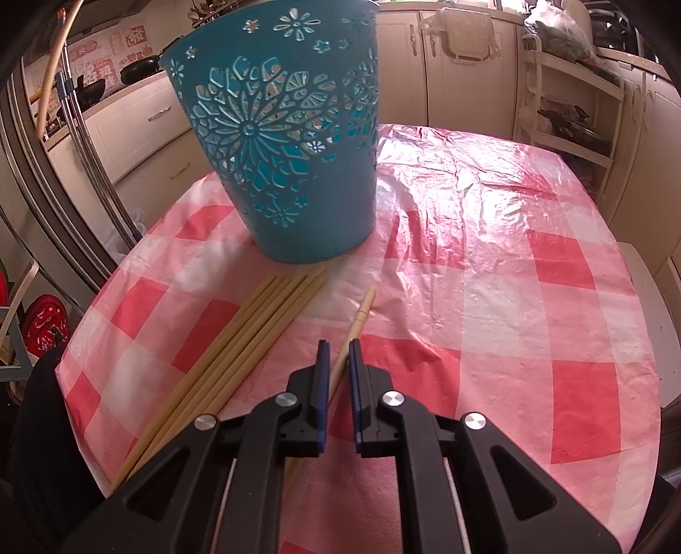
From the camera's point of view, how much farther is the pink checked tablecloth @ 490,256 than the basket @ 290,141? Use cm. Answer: 4.8
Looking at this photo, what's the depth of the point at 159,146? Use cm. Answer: 85.5
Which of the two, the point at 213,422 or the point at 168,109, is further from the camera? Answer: point at 168,109
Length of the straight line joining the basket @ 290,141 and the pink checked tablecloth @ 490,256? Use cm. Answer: 14.2
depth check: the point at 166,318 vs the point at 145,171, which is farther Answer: point at 145,171
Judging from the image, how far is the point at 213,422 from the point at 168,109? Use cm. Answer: 135.6
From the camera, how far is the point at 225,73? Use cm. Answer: 7.5
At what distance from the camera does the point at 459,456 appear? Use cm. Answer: 6.0
